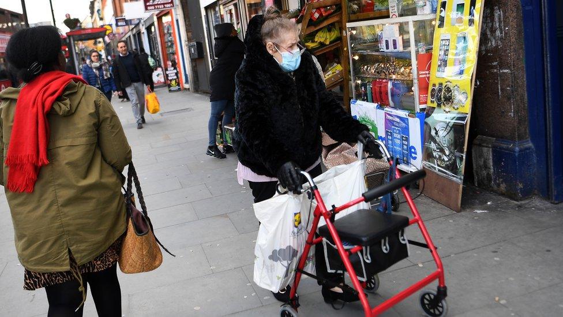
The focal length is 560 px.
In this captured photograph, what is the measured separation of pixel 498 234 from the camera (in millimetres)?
4203

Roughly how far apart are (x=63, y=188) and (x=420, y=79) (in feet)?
11.7

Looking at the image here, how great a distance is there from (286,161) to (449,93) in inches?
92.3

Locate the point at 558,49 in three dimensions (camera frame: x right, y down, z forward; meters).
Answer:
(2.21, -0.87, 4.50)

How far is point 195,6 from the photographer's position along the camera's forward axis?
1753cm

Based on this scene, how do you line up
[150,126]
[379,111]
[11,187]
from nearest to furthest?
[11,187] < [379,111] < [150,126]

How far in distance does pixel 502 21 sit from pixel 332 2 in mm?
2291

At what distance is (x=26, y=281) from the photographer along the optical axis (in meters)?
2.69

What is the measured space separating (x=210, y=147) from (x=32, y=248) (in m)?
5.72

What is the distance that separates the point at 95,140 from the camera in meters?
2.59

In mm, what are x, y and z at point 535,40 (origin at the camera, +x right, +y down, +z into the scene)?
(2018, -939, 4477)

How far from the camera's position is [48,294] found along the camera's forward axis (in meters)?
2.70

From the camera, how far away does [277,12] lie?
10.7 feet

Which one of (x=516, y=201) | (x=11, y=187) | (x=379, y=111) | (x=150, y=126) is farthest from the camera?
(x=150, y=126)

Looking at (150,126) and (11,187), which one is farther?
(150,126)

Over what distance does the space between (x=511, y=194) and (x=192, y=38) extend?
15.3m

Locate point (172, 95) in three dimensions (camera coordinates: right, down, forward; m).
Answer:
(-3.76, -2.16, 19.39)

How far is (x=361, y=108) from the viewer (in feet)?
20.2

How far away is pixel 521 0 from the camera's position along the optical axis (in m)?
4.39

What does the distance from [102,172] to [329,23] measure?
14.6 ft

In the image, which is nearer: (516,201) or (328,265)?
(328,265)

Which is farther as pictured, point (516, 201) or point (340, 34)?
point (340, 34)

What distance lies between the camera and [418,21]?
16.7ft
